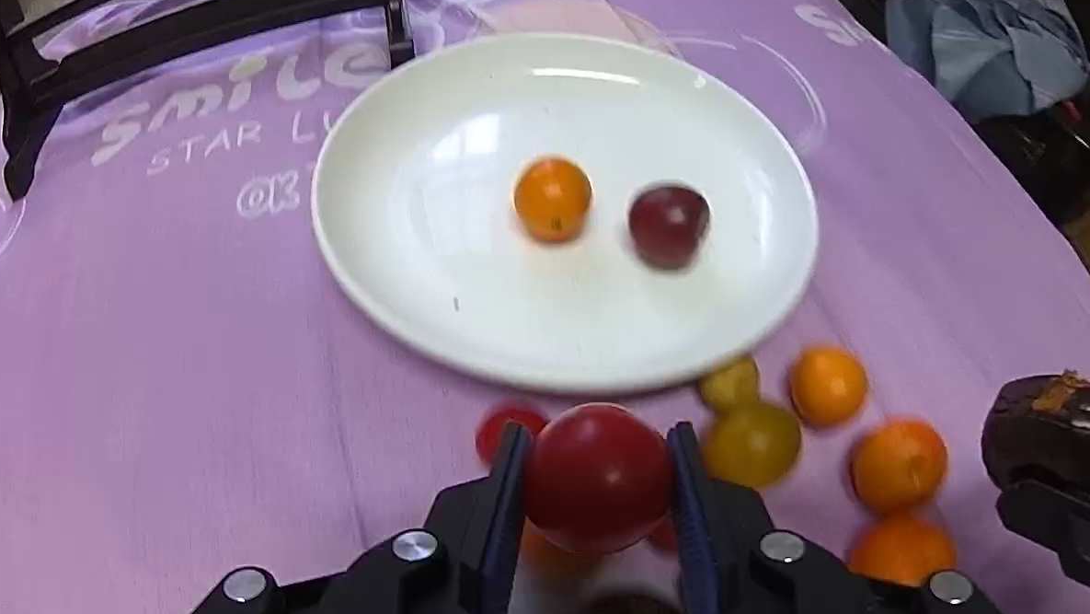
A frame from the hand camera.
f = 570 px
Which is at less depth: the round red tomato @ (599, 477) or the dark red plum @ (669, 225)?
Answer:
the round red tomato
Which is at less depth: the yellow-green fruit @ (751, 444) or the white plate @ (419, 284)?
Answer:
the yellow-green fruit
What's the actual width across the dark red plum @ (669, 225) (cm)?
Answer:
approx. 3.6 cm
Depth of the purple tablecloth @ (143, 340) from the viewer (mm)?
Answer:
approx. 215 mm
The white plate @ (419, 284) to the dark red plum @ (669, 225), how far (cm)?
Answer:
approx. 11.6 cm
